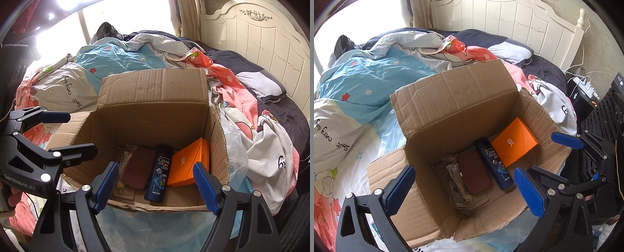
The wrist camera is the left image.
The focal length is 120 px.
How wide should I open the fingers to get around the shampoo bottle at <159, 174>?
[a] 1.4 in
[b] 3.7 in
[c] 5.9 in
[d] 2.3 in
a
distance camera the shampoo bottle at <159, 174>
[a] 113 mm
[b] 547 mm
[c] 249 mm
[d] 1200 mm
c
